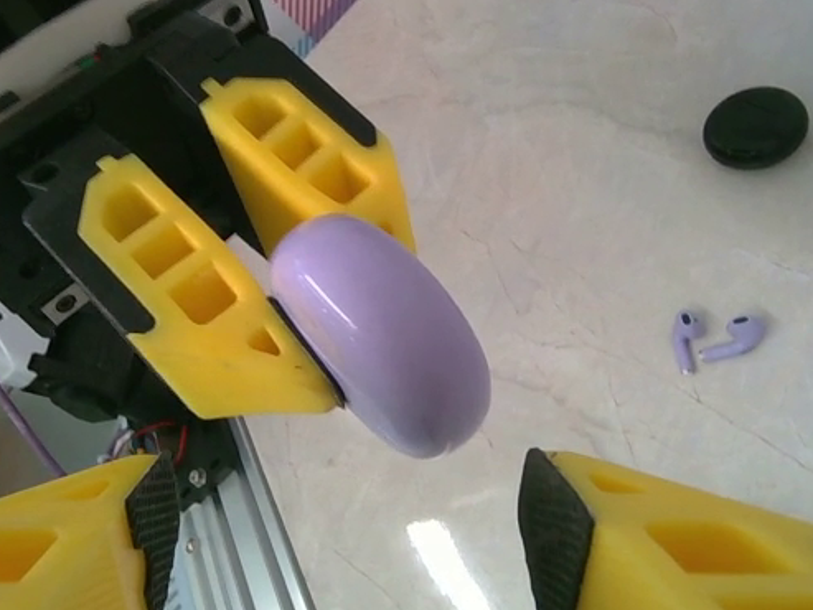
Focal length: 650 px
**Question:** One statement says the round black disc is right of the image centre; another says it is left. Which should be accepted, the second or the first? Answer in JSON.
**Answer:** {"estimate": "the first"}

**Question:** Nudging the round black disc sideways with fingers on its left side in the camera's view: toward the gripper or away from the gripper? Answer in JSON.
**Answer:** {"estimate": "away from the gripper"}

